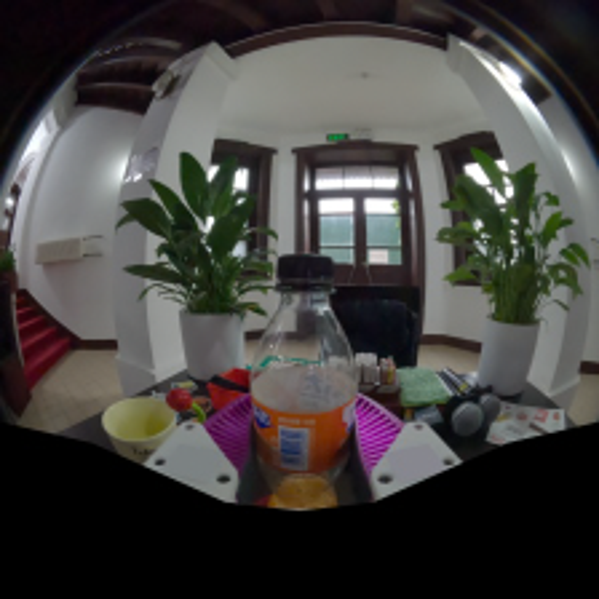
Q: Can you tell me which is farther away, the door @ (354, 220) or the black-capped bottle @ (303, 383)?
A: The door
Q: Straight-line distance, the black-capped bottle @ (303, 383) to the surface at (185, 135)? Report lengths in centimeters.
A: 163.3 cm
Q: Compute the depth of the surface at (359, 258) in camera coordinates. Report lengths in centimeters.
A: 354.6 cm
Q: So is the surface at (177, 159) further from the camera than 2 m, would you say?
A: Nope
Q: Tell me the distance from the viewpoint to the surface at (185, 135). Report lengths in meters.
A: 1.070 m
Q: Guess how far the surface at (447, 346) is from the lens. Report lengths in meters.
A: 2.926 m
